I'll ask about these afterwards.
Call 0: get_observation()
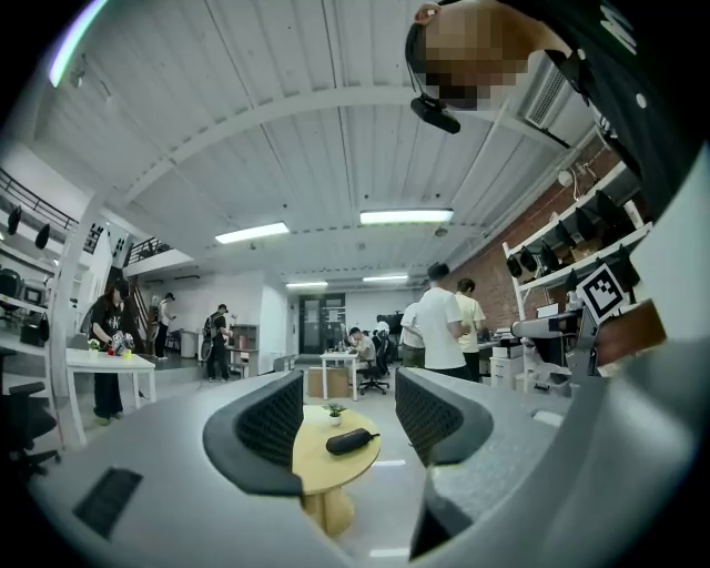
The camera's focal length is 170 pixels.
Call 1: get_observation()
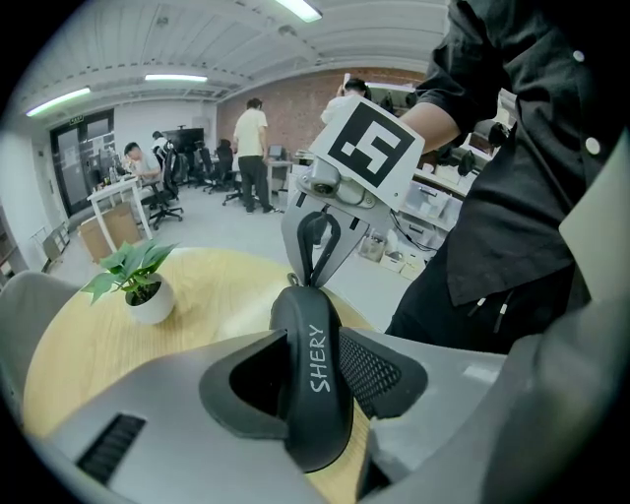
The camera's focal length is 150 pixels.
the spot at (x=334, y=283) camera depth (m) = 1.26
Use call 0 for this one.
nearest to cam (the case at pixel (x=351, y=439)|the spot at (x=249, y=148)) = case at pixel (x=351, y=439)
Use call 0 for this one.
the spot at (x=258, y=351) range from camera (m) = 3.60
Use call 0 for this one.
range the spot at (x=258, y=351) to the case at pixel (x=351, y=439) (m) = 4.03
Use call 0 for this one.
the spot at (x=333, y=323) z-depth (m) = 5.16
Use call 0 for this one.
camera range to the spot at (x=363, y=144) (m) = 1.43
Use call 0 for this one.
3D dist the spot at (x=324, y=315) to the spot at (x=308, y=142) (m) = 4.56
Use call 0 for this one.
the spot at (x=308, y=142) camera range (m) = 1.37
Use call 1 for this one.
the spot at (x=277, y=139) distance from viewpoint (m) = 2.65
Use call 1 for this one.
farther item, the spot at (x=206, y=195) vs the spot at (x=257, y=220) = spot at (x=206, y=195)
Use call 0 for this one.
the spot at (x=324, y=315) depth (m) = 5.23
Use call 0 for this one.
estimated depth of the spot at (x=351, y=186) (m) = 2.00
